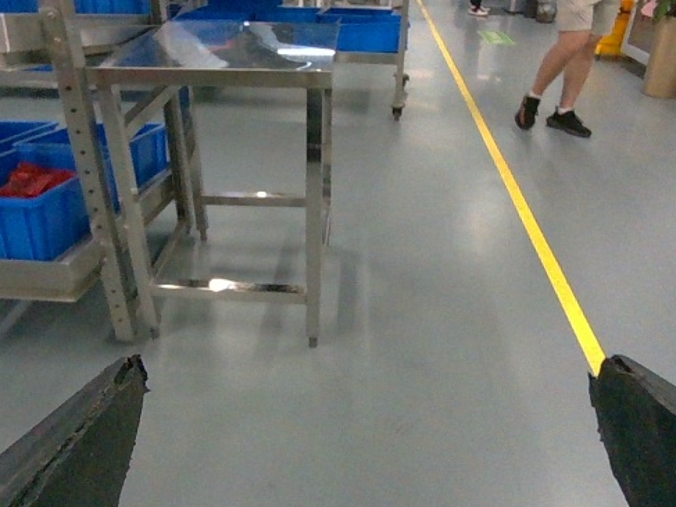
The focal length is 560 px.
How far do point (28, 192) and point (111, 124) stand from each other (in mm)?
455

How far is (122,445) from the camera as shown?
90mm

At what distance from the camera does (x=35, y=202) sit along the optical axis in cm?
122.8

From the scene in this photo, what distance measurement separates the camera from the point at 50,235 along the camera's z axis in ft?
4.24

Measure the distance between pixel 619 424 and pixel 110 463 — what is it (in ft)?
0.27

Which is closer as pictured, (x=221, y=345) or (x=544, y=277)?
(x=221, y=345)

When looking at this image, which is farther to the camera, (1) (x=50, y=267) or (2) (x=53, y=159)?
(2) (x=53, y=159)

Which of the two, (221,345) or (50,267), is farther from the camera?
(221,345)

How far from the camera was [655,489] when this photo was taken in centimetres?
8.8

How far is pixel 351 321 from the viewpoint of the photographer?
1.71 metres

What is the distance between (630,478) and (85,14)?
1.50 metres

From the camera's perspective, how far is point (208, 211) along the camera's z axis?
231.7 cm

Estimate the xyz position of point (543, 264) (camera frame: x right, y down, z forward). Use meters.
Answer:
(0.734, 0.040, 2.041)

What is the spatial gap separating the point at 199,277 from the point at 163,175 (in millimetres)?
408

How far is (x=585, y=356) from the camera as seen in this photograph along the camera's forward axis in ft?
5.29

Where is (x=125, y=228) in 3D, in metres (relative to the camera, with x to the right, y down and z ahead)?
(-0.550, -0.064, 1.416)

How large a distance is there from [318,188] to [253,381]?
0.55 m

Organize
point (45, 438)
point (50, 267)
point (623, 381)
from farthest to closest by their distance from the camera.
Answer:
point (50, 267) → point (623, 381) → point (45, 438)

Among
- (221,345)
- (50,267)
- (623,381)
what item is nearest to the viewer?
(623,381)

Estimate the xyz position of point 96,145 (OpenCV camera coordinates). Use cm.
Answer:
(-56.1, -25.1, 126.4)

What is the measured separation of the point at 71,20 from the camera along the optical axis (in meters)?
1.12

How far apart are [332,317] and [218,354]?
36.8 centimetres

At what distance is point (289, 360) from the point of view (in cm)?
155.0
